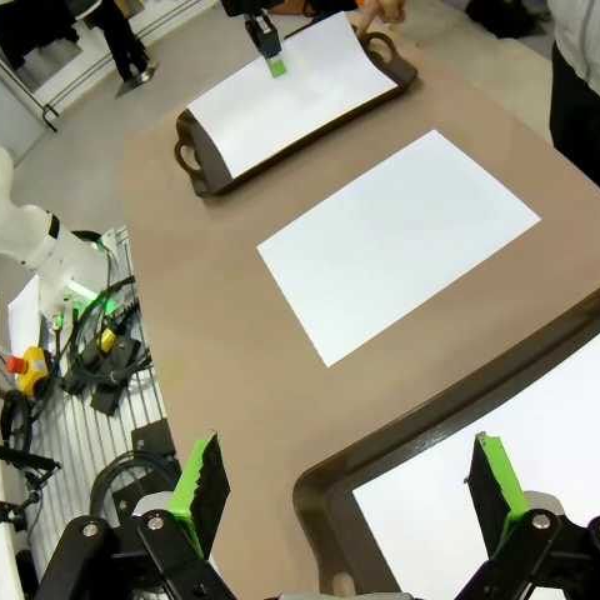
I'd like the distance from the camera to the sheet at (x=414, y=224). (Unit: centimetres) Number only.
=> 52.9
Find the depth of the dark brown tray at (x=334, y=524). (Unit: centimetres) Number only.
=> 40.0
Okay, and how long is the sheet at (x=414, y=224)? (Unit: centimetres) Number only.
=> 29.3
